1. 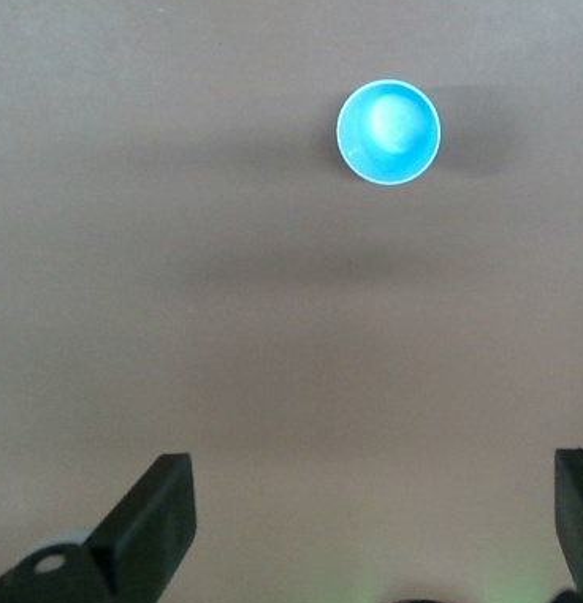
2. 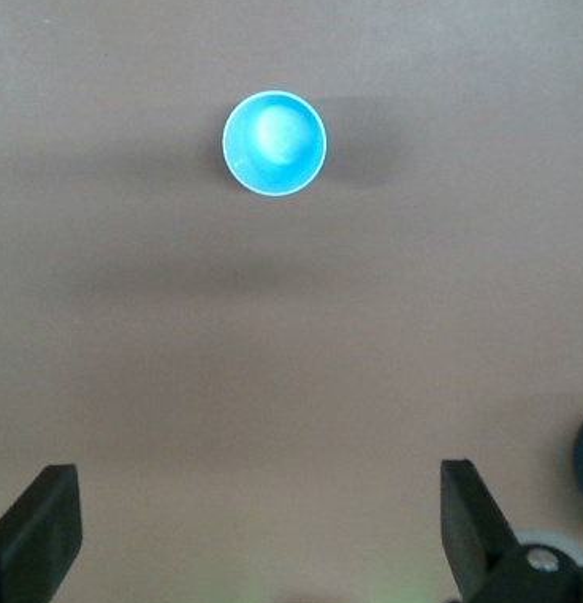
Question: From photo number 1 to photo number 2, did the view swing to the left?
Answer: no

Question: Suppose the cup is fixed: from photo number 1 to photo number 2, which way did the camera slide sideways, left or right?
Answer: right

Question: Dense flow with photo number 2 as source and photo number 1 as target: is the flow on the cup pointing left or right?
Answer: right

